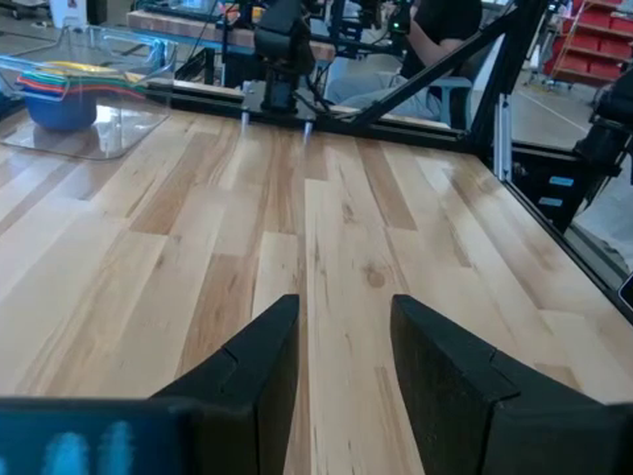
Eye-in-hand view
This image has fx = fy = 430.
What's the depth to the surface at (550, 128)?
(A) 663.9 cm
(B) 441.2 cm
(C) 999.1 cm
B
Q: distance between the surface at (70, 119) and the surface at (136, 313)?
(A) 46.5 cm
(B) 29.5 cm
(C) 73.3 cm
B
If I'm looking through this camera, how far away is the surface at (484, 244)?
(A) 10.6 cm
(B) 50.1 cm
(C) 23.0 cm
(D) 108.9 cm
B
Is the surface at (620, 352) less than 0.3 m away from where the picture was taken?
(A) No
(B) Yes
A
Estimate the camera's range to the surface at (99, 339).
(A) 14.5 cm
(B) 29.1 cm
B
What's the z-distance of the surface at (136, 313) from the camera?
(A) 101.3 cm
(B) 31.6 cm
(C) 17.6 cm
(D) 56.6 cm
B
